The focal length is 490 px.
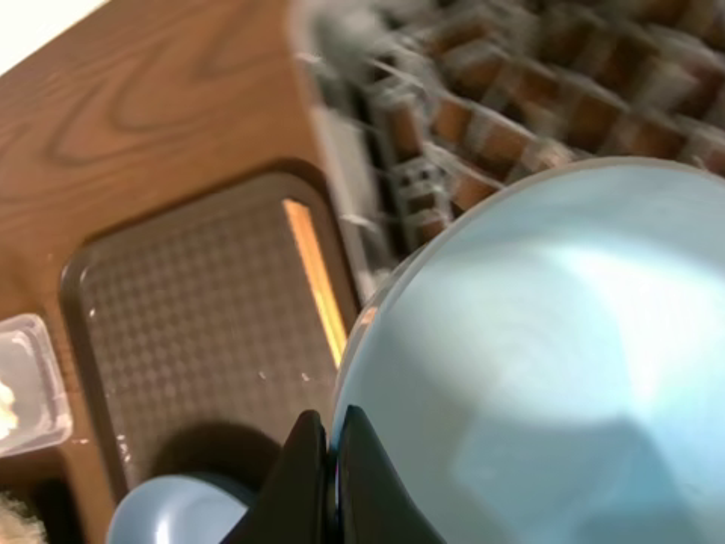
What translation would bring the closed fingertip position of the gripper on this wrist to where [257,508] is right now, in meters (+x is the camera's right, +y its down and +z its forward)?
(-0.005, -0.005, -0.034)

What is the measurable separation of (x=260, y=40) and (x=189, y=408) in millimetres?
326

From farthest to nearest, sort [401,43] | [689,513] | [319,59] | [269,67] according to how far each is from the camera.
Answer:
[269,67]
[401,43]
[319,59]
[689,513]

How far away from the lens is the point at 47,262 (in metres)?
0.48

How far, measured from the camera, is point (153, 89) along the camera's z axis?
425 mm

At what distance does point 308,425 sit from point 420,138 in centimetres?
28.7

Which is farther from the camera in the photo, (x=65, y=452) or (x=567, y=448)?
(x=65, y=452)

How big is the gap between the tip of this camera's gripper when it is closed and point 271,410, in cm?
33.3

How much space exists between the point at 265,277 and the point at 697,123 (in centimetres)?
30.5

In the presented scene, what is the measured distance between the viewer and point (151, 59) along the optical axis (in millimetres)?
423

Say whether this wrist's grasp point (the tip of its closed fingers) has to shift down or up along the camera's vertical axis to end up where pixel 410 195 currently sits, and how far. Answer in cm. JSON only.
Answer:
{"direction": "up", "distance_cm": 8.7}

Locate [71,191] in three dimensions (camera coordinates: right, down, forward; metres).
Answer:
(-0.291, -0.081, 0.466)

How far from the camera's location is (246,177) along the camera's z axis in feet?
1.32

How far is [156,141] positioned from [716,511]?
1.454 feet

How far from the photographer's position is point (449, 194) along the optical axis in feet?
1.11

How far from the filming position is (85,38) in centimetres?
44.5

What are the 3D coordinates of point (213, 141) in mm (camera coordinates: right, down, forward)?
(-128, -112, 410)

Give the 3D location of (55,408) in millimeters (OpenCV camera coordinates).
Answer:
(-325, 145, 490)

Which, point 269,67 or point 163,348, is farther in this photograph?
point 163,348

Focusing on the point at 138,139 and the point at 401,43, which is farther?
the point at 138,139

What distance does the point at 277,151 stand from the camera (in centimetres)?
39.2

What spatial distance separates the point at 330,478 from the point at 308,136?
0.34 metres

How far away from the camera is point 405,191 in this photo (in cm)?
34.5

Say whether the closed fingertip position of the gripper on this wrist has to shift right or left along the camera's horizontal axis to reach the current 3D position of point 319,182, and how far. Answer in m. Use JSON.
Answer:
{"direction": "left", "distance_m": 0.026}

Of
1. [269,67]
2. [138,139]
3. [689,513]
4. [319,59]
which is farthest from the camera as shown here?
[138,139]

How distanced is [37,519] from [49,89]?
0.47 meters

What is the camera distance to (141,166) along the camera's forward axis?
43.6 cm
